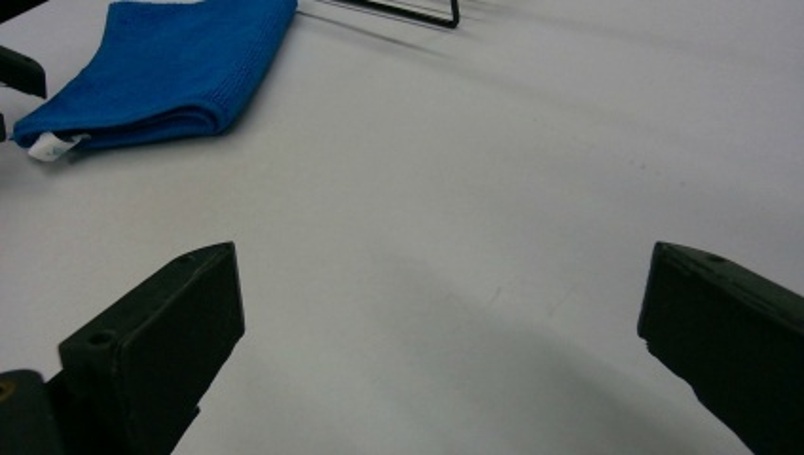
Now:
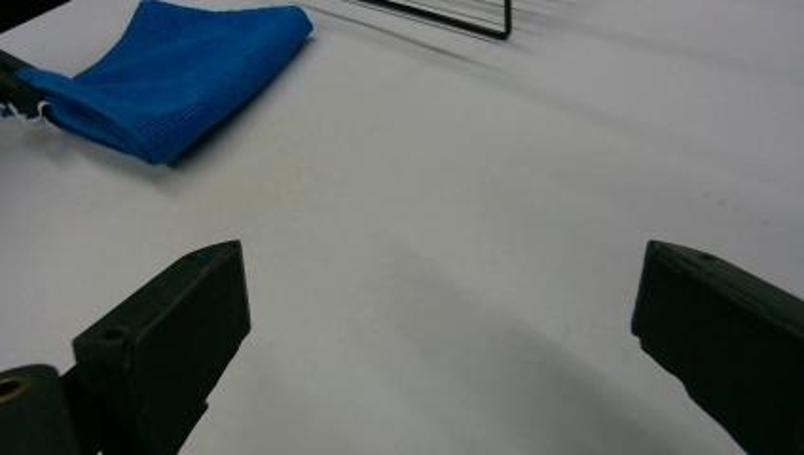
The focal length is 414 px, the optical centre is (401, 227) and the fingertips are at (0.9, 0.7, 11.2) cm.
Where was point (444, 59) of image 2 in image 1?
[399, 49]
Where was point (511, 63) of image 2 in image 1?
[463, 51]
